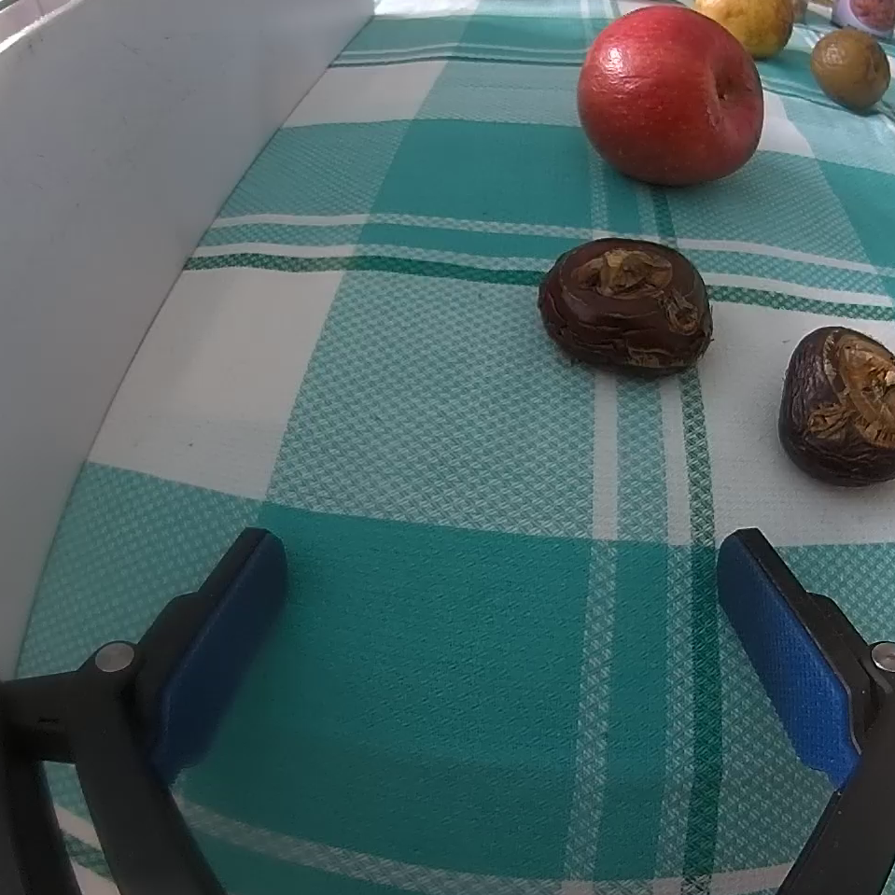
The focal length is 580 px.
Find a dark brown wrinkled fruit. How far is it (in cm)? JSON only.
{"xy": [621, 302], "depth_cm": 13.4}
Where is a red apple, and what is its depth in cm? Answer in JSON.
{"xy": [667, 87], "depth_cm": 15.9}
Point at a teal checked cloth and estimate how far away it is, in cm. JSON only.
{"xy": [501, 744], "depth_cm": 9.1}
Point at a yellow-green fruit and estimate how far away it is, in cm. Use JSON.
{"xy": [755, 11], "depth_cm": 26.9}
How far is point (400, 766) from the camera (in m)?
0.09
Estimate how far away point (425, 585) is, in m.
0.11
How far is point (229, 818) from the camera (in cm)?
7.8
